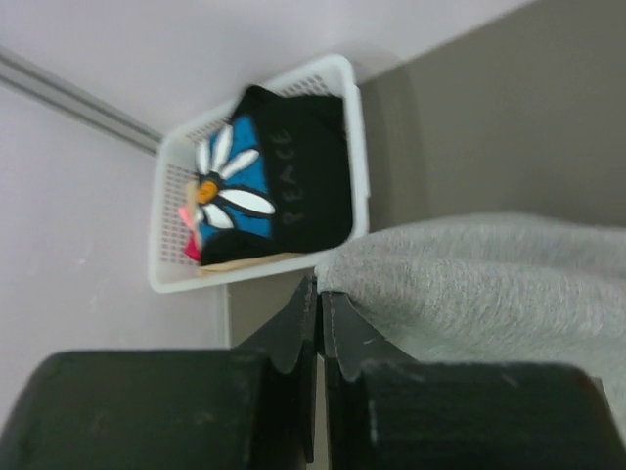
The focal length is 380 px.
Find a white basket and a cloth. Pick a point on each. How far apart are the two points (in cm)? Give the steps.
White basket: pixel (327, 75), depth ≈ 49.2 cm
Cloth: pixel (275, 196), depth ≈ 49.9 cm
Gap in the image plane ≈ 16.9 cm
Depth gap = 49.9 - 49.2 = 0.7 cm
Distance = √(gap in the image plane² + depth gap²) = √(16.9² + 0.7²) = 16.9 cm
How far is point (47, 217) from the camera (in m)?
0.467
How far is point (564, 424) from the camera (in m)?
0.030
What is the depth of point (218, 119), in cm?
57.5
